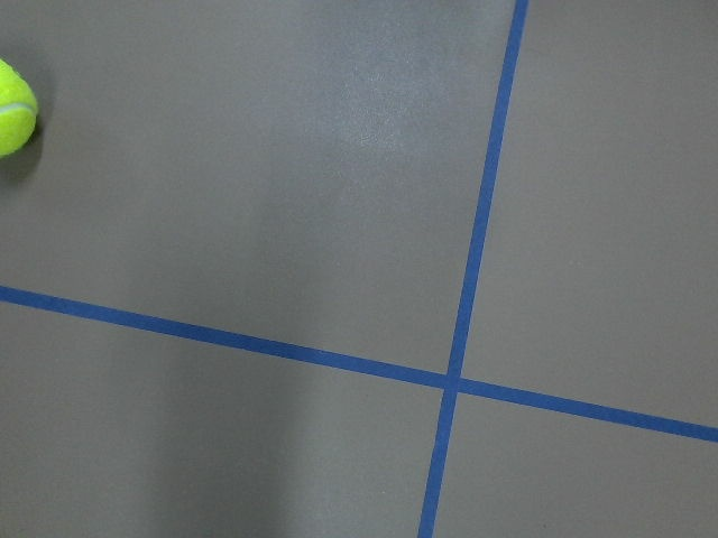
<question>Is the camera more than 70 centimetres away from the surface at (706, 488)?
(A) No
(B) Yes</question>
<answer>(A) No</answer>
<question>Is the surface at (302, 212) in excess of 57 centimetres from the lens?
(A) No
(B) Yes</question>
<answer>(A) No</answer>
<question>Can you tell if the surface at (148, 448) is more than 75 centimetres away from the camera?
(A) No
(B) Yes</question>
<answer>(A) No</answer>
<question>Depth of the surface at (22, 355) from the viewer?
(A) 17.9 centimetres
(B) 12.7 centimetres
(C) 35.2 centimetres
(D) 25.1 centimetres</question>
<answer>(C) 35.2 centimetres</answer>
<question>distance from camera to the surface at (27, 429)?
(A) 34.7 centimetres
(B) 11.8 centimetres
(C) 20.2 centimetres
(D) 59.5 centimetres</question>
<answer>(A) 34.7 centimetres</answer>
